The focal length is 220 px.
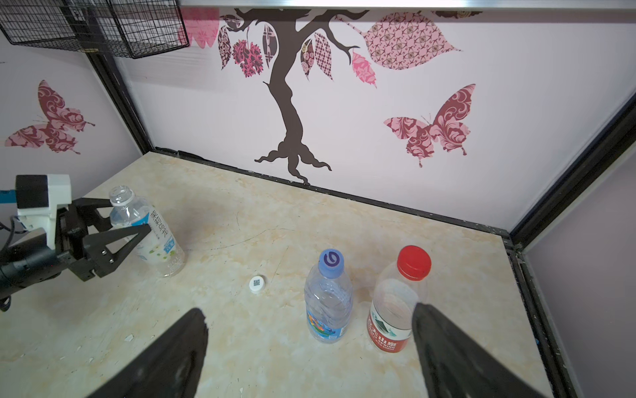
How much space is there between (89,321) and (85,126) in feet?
1.824

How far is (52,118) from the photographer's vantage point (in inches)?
23.71

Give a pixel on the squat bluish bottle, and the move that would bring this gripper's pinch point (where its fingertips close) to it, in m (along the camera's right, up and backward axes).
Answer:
(329, 310), offset (0.024, -0.096, -0.200)

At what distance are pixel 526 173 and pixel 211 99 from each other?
80.5 centimetres

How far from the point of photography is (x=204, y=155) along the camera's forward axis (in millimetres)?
793

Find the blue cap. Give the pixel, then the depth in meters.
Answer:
(332, 259), 0.273 meters

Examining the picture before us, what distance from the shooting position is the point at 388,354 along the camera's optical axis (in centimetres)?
36.7

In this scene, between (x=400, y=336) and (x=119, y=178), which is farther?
(x=119, y=178)

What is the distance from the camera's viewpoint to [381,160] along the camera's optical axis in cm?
57.5

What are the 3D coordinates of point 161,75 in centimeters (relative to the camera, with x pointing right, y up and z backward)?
(-45.2, 32.6, -67.5)

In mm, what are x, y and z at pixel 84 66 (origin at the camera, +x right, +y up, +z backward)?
(-654, 336, -643)

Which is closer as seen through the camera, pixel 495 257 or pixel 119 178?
pixel 495 257

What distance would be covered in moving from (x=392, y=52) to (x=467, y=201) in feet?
1.241

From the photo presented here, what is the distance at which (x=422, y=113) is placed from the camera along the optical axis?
18.86 inches

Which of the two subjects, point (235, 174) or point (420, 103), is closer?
point (420, 103)

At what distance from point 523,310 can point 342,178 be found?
0.451 m

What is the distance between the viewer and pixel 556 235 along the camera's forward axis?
47.1 cm

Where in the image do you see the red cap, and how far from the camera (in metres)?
[414, 263], 0.233 metres

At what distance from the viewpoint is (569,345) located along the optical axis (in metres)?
0.398

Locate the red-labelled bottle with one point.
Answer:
(392,324)

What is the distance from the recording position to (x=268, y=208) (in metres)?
0.604

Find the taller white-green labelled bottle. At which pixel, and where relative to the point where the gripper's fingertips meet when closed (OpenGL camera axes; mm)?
(151, 233), offset (-279, -19, -297)
